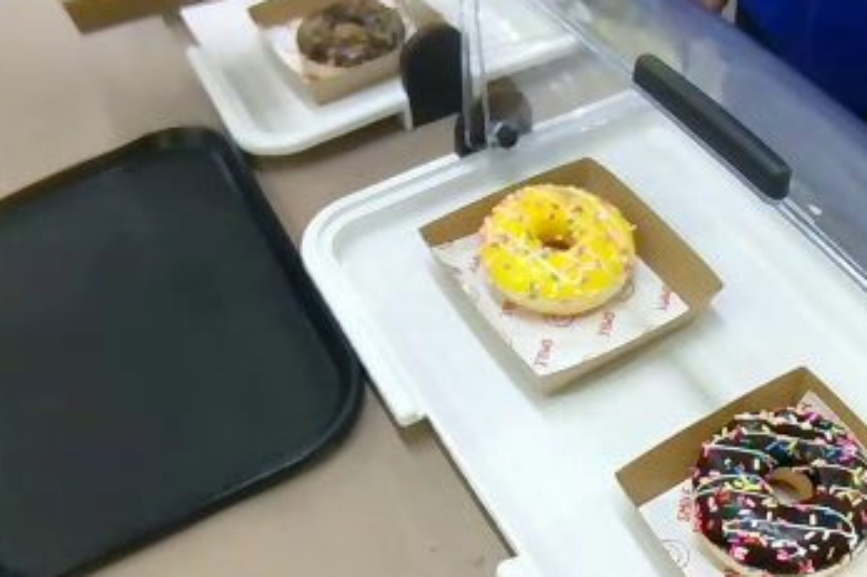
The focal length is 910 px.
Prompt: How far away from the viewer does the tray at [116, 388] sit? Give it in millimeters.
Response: about 529 millimeters

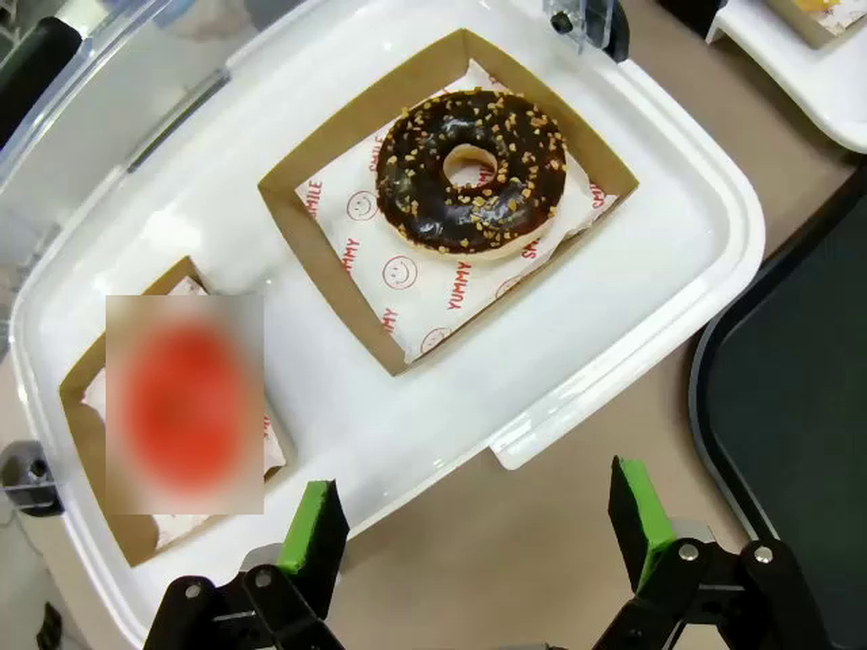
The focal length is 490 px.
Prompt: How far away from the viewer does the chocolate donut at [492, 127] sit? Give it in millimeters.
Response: about 217 millimeters

